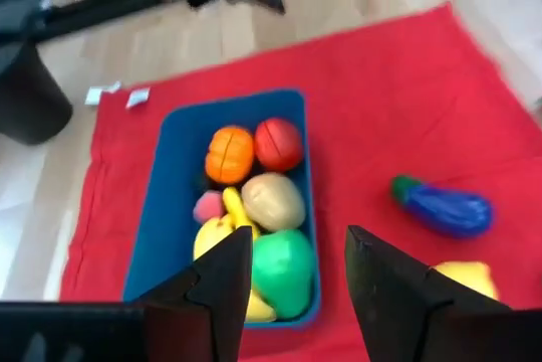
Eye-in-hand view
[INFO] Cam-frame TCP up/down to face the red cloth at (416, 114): up
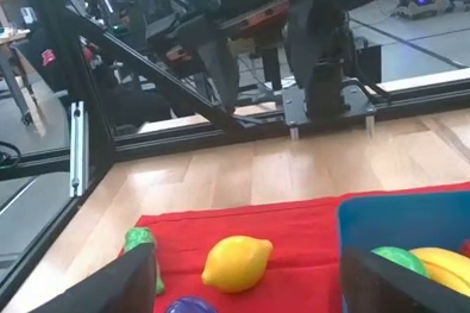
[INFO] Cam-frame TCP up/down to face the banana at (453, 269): down
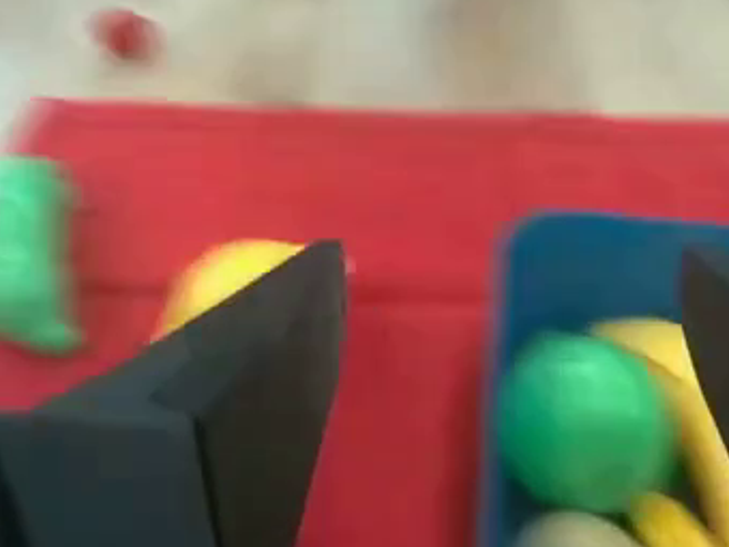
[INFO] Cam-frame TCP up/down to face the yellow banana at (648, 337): down
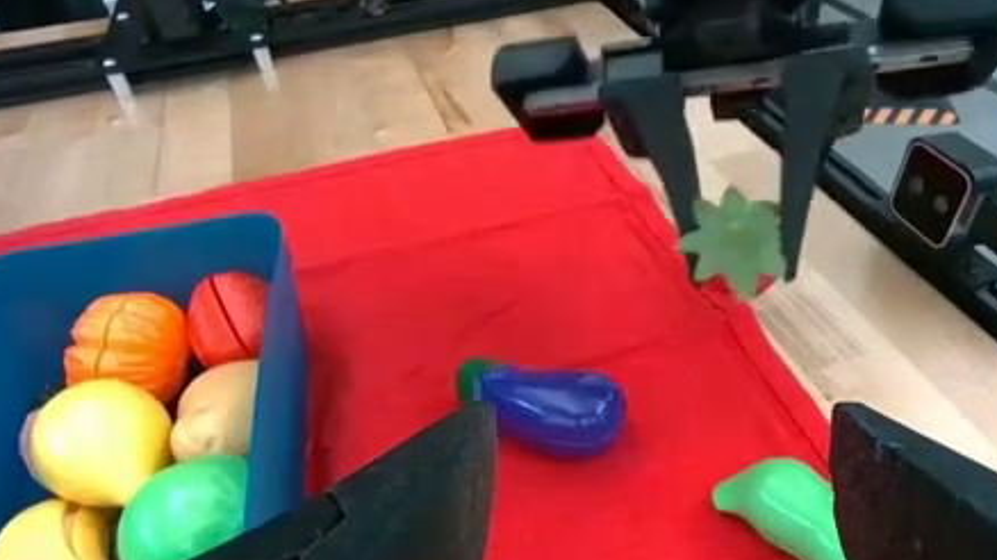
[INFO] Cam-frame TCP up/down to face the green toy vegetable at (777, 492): down
